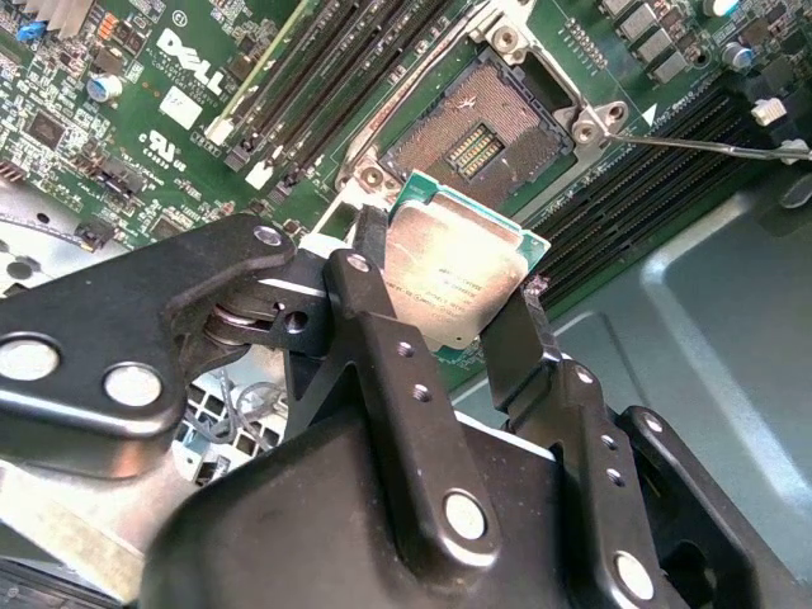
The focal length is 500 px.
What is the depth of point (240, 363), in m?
0.291
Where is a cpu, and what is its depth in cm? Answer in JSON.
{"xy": [467, 248], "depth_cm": 13.9}
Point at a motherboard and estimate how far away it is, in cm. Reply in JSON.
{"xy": [127, 88], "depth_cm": 19.0}
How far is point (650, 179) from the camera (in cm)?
20.3
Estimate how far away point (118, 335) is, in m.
0.064
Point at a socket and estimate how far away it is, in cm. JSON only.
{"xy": [489, 133], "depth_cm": 19.5}
